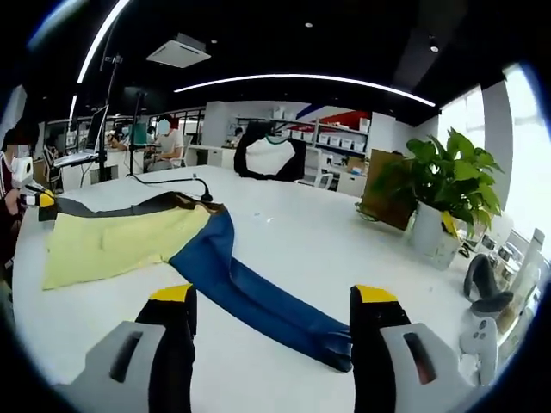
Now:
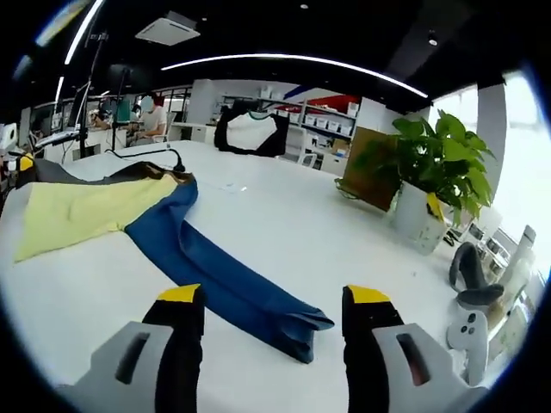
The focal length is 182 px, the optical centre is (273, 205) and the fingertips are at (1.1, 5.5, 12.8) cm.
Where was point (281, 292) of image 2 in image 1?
[323, 316]
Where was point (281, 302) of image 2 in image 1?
[323, 324]
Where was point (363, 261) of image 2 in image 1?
[386, 281]
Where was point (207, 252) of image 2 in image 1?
[252, 282]
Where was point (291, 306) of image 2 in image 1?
[332, 326]
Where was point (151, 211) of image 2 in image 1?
[192, 242]
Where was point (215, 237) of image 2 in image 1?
[256, 268]
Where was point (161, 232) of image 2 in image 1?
[206, 264]
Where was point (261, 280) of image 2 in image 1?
[305, 306]
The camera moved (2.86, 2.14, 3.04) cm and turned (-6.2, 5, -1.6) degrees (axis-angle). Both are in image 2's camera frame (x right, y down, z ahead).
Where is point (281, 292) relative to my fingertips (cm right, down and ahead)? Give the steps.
Match in image 1: (323, 316)
Lens distortion: too large to triangulate
Depth ≈ 17.0 cm
Right of the camera ≈ 0.9 cm
Down from the camera ≈ 8.9 cm
From the fingertips = (right, down, depth) − fingertips = (0.9, 8.9, 17.0) − (1.1, 5.5, 12.8) = (-0.2, 3.4, 4.2) cm
Would closing now pinch that exact spot? no
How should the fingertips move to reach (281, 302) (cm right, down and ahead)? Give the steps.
Match in image 1: (323, 324)
Lens distortion: too large to triangulate
Depth ≈ 15.9 cm
Right of the camera ≈ 0.8 cm
Down from the camera ≈ 9.4 cm
From the fingertips = (right, down, depth) − fingertips = (0.8, 9.4, 15.9) − (1.1, 5.5, 12.8) = (-0.3, 3.9, 3.1) cm
Would closing now pinch that exact spot? no
